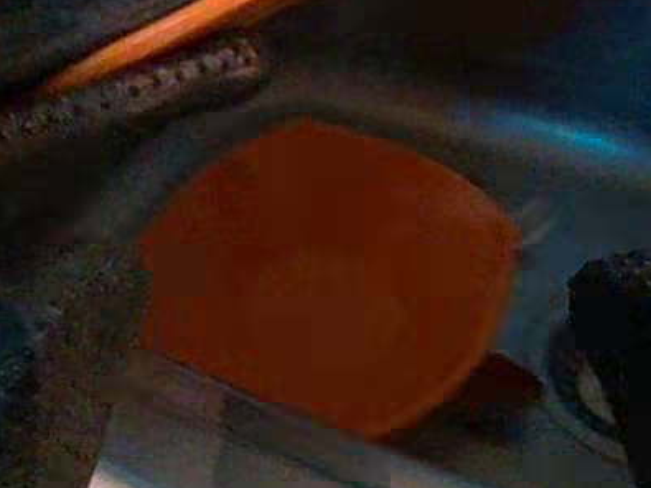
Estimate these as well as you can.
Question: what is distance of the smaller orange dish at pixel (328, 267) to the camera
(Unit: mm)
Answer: 363 mm

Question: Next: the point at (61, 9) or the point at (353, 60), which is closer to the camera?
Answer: the point at (61, 9)

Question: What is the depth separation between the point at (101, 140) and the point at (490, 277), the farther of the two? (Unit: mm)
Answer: 230 mm

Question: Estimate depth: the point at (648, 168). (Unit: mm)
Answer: 432 mm

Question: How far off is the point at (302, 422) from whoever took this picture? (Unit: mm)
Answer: 151 mm

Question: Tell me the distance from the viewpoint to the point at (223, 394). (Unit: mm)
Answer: 156 mm

